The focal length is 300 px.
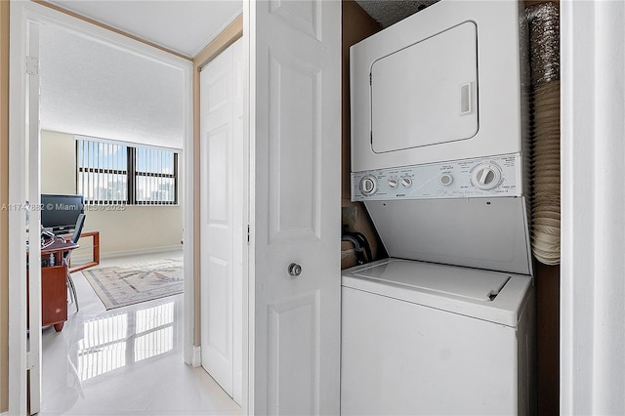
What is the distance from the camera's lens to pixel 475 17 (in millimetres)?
1070

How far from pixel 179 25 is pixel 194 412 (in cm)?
242

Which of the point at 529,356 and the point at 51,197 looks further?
the point at 51,197

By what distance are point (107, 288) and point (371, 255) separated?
4.21 meters

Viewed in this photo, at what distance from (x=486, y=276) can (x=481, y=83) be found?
78 cm

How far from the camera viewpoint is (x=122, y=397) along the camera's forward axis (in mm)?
1885

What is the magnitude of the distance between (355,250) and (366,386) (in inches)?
24.2

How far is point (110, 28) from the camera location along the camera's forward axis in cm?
192

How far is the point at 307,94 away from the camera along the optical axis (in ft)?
4.02

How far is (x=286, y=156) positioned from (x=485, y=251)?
0.99 meters

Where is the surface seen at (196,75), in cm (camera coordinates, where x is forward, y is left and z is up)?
(230, 90, 103)

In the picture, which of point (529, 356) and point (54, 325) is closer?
point (529, 356)

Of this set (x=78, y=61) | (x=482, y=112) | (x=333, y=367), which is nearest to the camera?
(x=482, y=112)

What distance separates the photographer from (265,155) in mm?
1087

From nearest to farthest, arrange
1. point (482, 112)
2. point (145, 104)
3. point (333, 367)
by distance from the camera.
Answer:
point (482, 112) < point (333, 367) < point (145, 104)

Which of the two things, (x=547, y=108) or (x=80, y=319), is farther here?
(x=80, y=319)

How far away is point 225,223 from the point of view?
6.59ft

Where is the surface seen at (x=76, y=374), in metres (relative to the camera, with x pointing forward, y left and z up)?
(2.14, 1.70, -1.20)

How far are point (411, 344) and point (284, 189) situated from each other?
0.74 meters

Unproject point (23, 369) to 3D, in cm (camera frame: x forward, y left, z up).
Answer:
(164, 160, -90)

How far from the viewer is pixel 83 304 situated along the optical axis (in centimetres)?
358

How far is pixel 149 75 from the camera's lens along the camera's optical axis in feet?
10.2

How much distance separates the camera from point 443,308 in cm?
99
